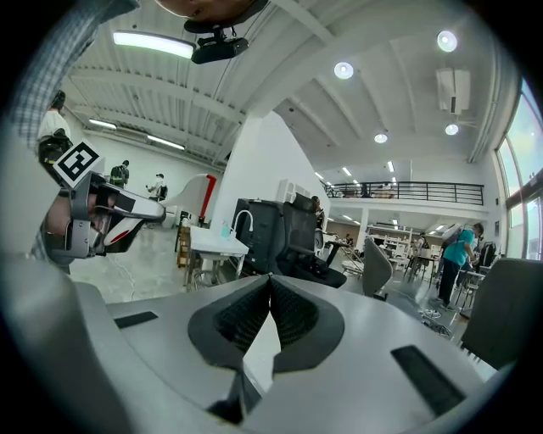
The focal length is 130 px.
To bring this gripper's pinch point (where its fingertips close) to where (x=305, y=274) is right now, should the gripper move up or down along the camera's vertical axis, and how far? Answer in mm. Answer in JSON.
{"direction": "down", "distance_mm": 386}

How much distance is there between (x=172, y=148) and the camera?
3.353 m

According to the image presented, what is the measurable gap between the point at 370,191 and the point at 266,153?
16.990 feet

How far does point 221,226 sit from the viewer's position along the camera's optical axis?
161.5 cm

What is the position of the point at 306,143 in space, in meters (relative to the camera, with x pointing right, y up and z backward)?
(1.922, 3.947, -6.563)

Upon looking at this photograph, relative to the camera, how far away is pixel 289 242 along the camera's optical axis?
1.148 meters

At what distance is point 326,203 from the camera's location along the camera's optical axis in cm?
453.7

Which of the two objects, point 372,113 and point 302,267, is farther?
point 372,113

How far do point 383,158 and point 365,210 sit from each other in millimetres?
2646

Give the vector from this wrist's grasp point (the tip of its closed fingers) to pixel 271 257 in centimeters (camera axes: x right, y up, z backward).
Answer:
(-1.0, -47.5, -140.5)

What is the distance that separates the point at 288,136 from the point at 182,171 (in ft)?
11.593

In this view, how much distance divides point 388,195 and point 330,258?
218.31 inches

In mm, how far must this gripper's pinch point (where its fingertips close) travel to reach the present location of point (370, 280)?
788

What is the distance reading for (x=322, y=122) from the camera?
5.151 metres

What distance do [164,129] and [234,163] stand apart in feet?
9.921

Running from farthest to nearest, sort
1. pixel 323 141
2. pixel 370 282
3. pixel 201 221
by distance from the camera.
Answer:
pixel 323 141, pixel 201 221, pixel 370 282

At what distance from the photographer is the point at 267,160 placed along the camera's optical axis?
281.8 cm

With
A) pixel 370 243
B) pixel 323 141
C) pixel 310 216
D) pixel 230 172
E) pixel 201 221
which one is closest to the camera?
pixel 370 243

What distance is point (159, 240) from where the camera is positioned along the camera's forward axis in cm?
245.5

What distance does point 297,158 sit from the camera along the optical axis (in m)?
3.471

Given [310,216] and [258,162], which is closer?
[310,216]

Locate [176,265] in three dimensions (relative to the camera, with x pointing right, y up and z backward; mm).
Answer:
(-1557, -841, -1707)

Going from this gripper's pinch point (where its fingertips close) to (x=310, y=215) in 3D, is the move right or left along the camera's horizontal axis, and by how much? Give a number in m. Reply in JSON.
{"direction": "right", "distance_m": 0.431}

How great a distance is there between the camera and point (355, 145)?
5428 mm

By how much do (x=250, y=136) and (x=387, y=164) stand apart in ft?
21.904

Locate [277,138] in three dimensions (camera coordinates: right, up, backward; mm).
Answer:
(136, 1900, -2964)

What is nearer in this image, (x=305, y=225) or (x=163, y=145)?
(x=305, y=225)
